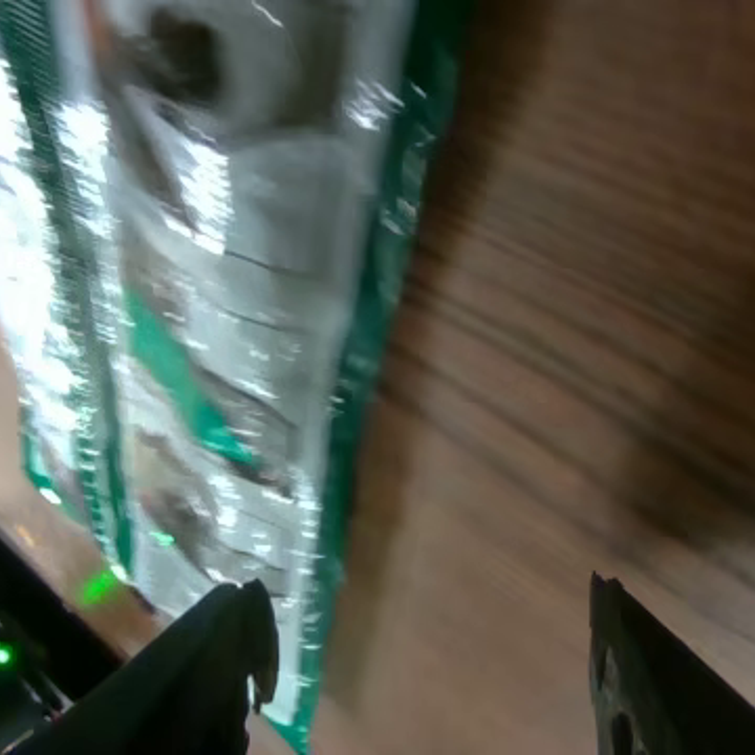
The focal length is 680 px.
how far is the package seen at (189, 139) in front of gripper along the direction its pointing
0.018 m.
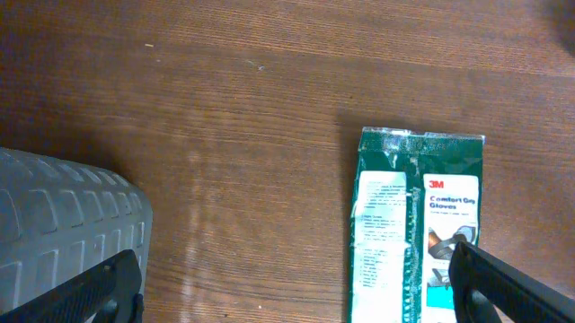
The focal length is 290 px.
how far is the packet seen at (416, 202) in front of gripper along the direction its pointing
0.178 m.
